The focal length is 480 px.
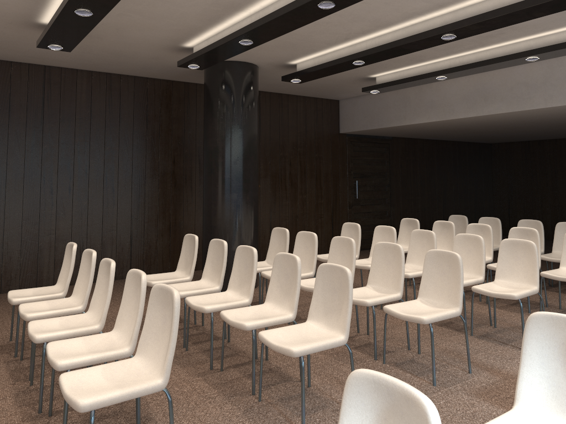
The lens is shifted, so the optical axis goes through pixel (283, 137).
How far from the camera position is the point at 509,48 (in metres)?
5.99

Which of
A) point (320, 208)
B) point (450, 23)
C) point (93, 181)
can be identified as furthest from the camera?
point (320, 208)

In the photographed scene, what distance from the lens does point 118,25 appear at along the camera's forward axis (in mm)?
5186

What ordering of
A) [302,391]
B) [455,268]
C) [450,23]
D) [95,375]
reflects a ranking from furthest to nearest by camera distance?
[450,23], [455,268], [302,391], [95,375]

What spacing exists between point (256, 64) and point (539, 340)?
5.40 m

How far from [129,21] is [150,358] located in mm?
3518

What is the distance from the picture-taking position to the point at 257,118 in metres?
6.99

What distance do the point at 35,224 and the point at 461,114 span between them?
655cm

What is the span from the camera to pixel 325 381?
3596mm

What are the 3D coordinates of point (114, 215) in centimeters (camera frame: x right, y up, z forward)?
(-256, -118, 735)

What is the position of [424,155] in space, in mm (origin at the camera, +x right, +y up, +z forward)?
(3369, -433, 11558)

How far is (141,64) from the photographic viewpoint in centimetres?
697

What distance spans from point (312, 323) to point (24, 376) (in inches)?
88.8

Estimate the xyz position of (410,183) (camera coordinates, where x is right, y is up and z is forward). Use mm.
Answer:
(2962, -1060, 11215)

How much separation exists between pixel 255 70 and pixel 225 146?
47.4 inches

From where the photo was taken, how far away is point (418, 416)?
1332 millimetres

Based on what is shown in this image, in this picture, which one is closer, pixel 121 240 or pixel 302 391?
pixel 302 391

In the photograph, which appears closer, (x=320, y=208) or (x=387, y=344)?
(x=387, y=344)

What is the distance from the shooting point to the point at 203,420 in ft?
9.87

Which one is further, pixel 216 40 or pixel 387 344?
pixel 216 40

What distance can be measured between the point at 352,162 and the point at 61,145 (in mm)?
5707

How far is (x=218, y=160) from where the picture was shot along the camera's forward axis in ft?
21.8

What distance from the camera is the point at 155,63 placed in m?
6.87
